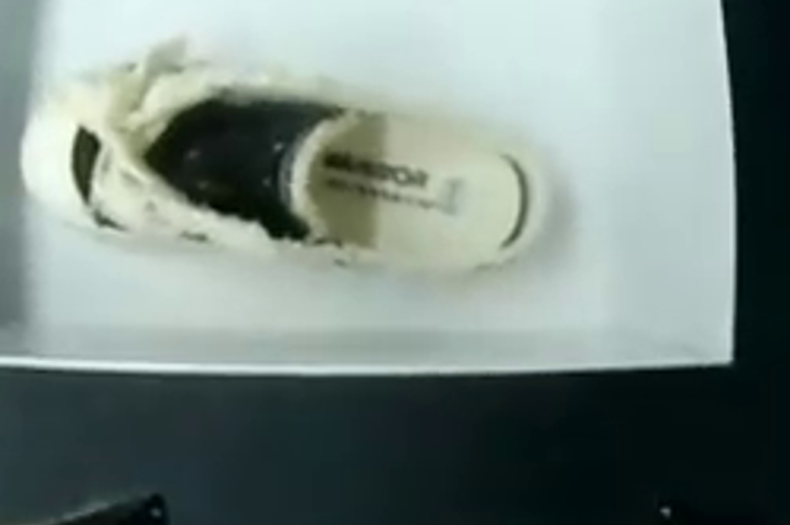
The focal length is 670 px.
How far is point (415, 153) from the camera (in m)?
0.31
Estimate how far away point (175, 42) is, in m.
0.31
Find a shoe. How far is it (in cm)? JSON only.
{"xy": [175, 147], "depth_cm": 27.9}
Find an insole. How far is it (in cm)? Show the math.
Position in the image: (406, 188)
Opposite edges: (401, 257), (440, 127)
Size in pixels = √((440 - 401)² + (257 - 127)²) = 136 px
Real size ≈ 6.5 cm
Depth = focal length × real size / size in pixels = 670 × 6.5 / 136 = 32.0 cm
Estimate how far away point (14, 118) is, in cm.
33.5
